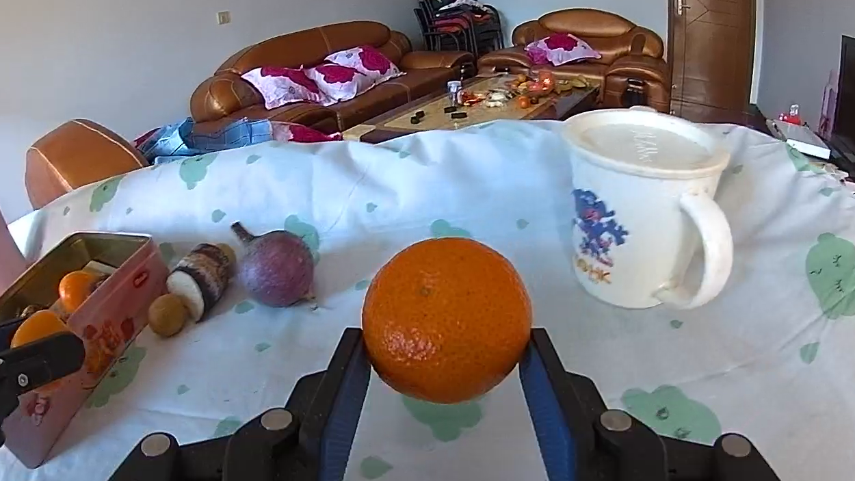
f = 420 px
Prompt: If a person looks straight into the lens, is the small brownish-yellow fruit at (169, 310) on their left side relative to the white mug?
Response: No.

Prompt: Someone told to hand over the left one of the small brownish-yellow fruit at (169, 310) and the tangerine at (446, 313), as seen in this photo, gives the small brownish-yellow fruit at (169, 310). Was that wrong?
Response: No.

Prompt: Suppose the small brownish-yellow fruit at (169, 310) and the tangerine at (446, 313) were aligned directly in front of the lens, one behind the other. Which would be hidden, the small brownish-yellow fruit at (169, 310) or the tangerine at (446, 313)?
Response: The small brownish-yellow fruit.

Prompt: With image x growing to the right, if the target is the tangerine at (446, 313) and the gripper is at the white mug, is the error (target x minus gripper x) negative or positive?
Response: Negative.

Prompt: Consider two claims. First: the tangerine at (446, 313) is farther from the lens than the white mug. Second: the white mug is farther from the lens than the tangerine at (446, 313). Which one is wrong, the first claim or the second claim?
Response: The first claim.

